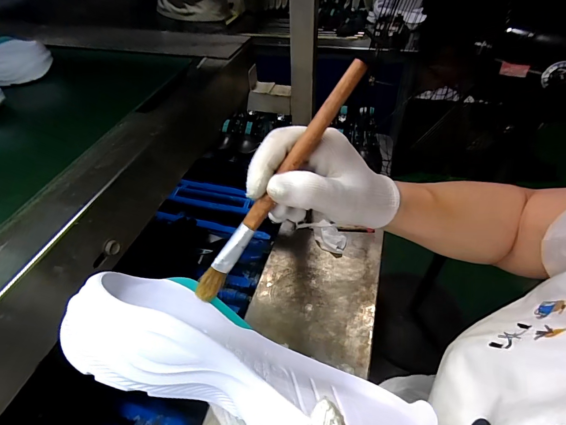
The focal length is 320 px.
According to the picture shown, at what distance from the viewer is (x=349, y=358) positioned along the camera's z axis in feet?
1.771

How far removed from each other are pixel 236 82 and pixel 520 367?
0.561 meters

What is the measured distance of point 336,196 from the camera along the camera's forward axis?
20.7 cm

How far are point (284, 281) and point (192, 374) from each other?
493mm

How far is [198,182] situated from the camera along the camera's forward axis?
3.182 feet

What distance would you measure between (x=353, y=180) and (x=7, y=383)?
547mm

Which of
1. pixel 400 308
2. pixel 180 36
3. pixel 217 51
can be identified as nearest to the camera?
pixel 217 51

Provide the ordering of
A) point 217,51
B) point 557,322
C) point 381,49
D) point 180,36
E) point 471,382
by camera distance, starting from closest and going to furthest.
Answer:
point 557,322, point 471,382, point 217,51, point 180,36, point 381,49

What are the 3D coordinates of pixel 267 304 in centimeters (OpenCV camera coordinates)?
(-3.0, 18.1, 62.2)

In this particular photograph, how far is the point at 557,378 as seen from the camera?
194 mm

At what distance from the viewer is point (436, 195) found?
0.961 ft

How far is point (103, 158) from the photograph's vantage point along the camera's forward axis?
13.11 inches

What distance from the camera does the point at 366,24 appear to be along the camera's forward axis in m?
1.778

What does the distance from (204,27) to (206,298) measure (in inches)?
68.34

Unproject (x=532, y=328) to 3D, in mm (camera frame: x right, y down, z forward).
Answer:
(183, 85, 232)

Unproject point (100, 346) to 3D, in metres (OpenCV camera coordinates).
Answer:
(-0.092, 0.067, 0.160)

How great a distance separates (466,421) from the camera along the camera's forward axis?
23.0 cm

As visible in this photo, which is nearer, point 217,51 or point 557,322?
point 557,322

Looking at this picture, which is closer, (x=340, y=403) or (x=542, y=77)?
(x=340, y=403)

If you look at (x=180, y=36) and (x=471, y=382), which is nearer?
(x=471, y=382)

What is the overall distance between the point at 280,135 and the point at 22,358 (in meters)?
0.521

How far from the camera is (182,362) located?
0.539 feet

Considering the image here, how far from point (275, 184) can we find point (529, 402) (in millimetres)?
204
